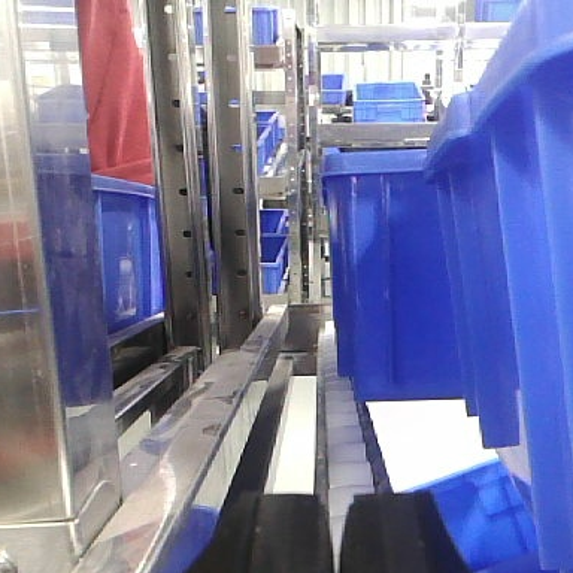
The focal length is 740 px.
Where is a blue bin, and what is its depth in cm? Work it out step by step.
Location: (390, 276)
Edge pixels: (380, 150), (402, 399)
Size in pixels = √((402 - 380)² + (399 - 150)²) = 250 px
Real size ≈ 18.5 cm
Distance = focal length · real size / size in pixels = 740 · 18.5 / 250 = 54.8 cm
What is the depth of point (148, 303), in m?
0.82
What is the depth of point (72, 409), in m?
0.23
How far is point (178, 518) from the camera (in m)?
0.27
